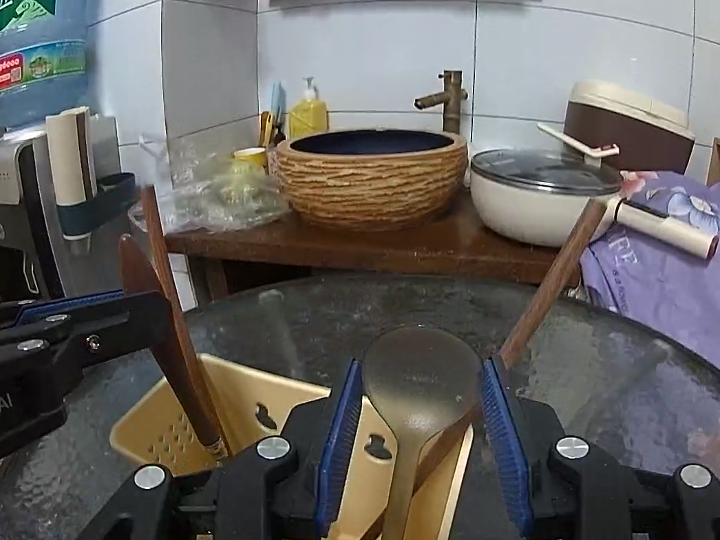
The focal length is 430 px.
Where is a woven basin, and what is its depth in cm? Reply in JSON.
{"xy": [383, 178], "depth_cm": 68.9}
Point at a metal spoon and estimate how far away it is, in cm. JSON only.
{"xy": [418, 402], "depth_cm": 11.7}
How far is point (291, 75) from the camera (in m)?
1.038
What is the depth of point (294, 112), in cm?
100.3
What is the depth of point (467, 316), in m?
0.527
